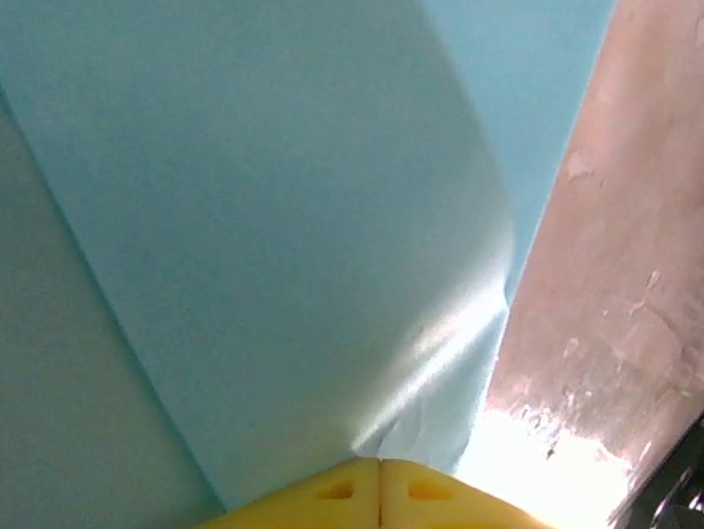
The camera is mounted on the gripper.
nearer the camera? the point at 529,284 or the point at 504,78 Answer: the point at 504,78
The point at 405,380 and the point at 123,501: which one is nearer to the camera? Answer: the point at 123,501
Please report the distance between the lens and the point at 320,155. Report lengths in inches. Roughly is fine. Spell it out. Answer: three inches
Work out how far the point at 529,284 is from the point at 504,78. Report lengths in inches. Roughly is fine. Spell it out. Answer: two inches
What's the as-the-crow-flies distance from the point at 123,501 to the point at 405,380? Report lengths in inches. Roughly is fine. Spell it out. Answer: two inches
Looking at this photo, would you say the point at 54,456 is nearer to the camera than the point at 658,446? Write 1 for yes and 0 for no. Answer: 1
